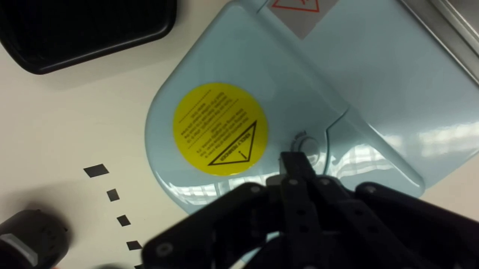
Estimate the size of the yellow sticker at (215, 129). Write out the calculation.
True span ≈ 6.4 cm
Edge pixels: (173, 129), (267, 129)
Span in pixels = 267 − 173 = 94 px
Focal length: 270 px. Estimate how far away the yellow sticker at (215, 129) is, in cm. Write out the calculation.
Depth = focal length × true span / span in pixels = 270 × 6.4 / 94 = 18.4 cm
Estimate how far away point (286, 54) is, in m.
0.17
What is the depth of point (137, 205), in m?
0.46
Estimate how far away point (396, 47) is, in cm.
16.0
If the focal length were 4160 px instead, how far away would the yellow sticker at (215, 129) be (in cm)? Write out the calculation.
Depth = focal length × true span / span in pixels = 4160 × 6.4 / 94 = 283.2 cm
